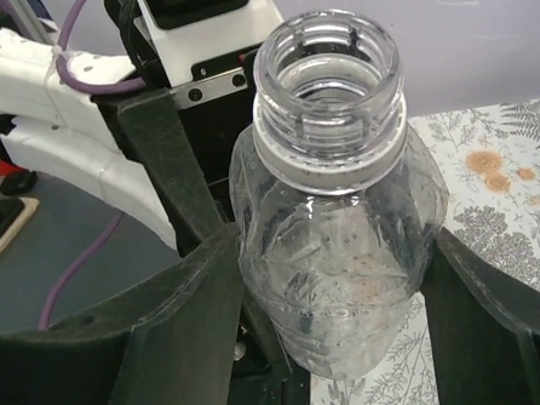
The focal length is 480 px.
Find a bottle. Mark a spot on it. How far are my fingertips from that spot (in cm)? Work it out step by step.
Where the fingertips would meet: at (336, 234), depth ≈ 14.9 cm
Bottle: at (338, 192), depth ≈ 10.8 cm
Forward = object depth - fingertip depth = 10.8 - 14.9 = -4.1 cm
Right of the fingertips ≈ 0.1 cm
Down from the fingertips ≈ -1.5 cm
Distance = sqrt(forward^2 + right^2 + down^2) = sqrt((-4.1)^2 + 0.1^2 + (-1.5)^2) = 4.4 cm
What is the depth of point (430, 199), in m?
0.128
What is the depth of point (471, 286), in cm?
9.3
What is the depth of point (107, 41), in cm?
65.8
